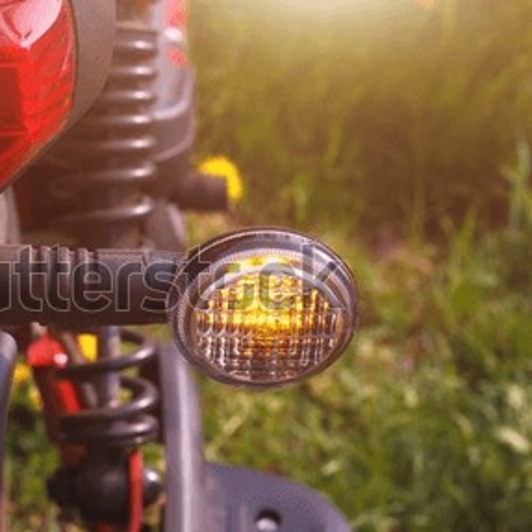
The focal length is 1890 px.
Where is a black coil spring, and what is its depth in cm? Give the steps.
Pixel: (114, 141)
Edge pixels: (88, 236), (143, 23)
Size in pixels = √((143 - 88)² + (236 - 23)²) = 220 px
True size ≈ 11.3 cm
Depth = focal length · true size / size in pixels = 1890 · 11.3 / 220 = 97.1 cm
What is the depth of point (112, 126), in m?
0.96
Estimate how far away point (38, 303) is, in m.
0.76
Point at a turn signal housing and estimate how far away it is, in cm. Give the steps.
Pixel: (264, 308)
Edge pixels: (171, 312), (356, 303)
Size in pixels = √((356 - 171)² + (312 - 303)²) = 185 px
True size ≈ 7.3 cm
Depth = focal length · true size / size in pixels = 1890 · 7.3 / 185 = 74.6 cm
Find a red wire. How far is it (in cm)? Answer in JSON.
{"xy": [134, 505], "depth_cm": 95.3}
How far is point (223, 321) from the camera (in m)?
0.74
